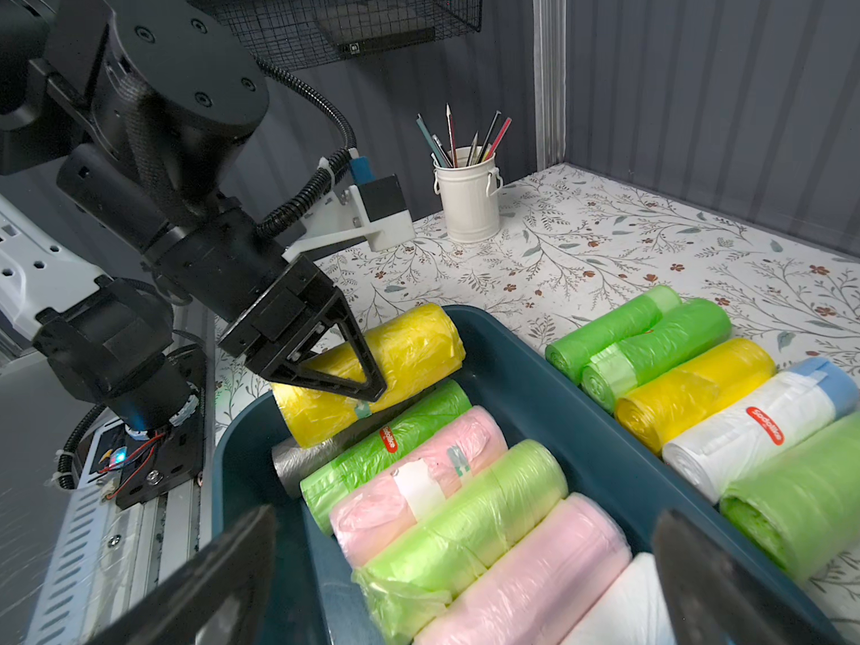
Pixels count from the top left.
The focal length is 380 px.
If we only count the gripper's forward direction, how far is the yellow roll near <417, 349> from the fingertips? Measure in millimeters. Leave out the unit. 177
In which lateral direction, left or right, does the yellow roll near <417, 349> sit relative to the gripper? left
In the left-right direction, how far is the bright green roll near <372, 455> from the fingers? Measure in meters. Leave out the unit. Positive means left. 0.075
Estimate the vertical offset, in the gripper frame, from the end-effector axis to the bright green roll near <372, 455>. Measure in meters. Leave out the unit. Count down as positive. 0.134
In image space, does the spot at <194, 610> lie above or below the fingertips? below
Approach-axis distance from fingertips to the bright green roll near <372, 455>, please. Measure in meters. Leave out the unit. 0.154
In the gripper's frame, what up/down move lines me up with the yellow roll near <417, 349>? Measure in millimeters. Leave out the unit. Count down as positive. 59
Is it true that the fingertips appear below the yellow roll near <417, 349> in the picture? yes
